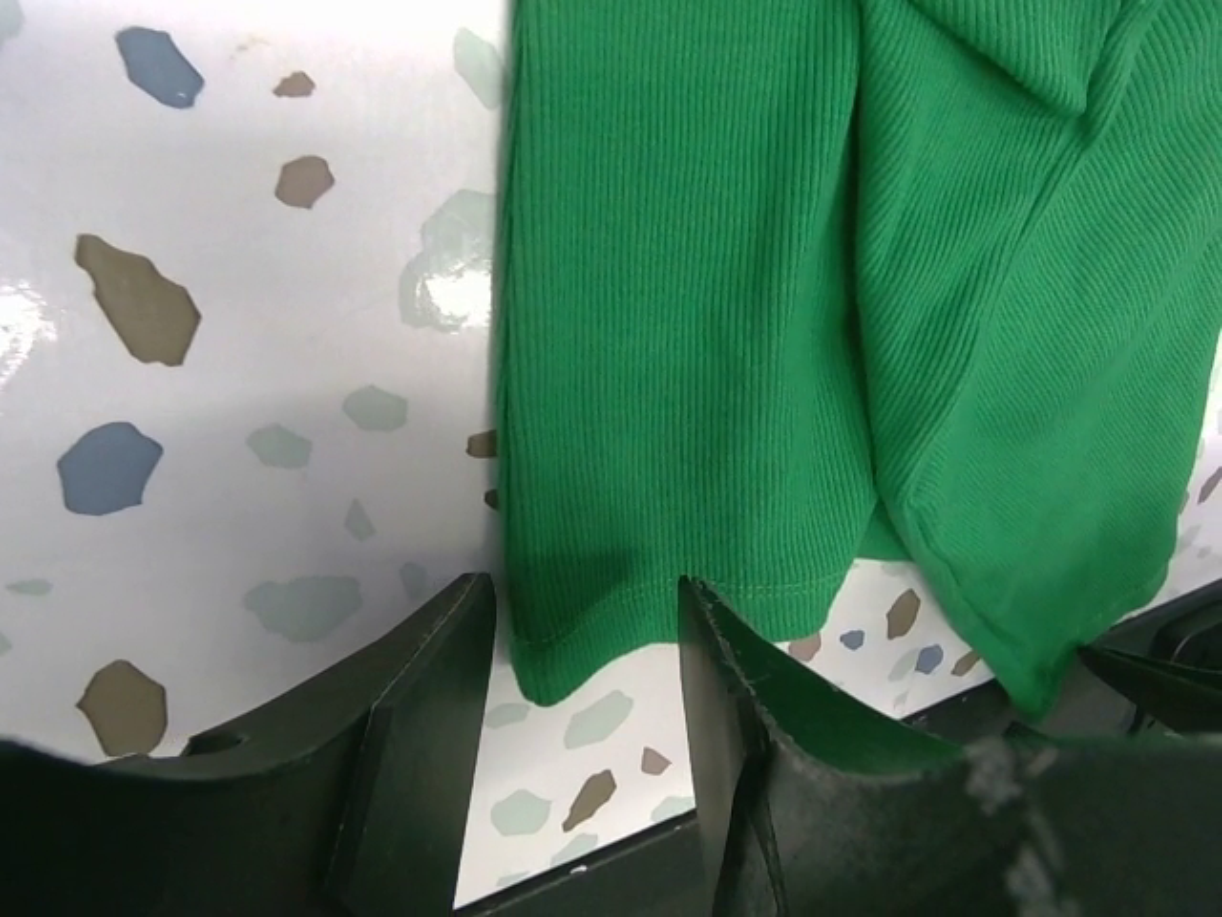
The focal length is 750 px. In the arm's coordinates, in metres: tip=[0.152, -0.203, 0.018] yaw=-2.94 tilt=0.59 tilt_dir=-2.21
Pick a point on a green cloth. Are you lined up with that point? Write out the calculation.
Green cloth: at (850, 262)
Going straight down, the gripper lands at: (574, 577)
Gap right in the picture ≈ 0.065 m
Gap up in the picture ≈ 0.057 m
Picture right, in the arm's axes = (cos(yaw), sin(yaw)) = (cos(-2.94), sin(-2.94)) = (-0.980, -0.200)
Picture up, in the arm's axes = (-sin(yaw), cos(yaw)) = (0.200, -0.980)
Move = gap right × picture right + gap up × picture up = 0.065 × (-0.980, -0.200) + 0.057 × (0.200, -0.980) = (-0.052, -0.069) m
New position = tip + move = (0.152, -0.203) + (-0.052, -0.069) = (0.100, -0.272) m
Length of the move = √((-0.052)² + (-0.069)²) = 0.086 m
Lined up (within 0.02 m)? 0.086 ≥ 0.02, so no
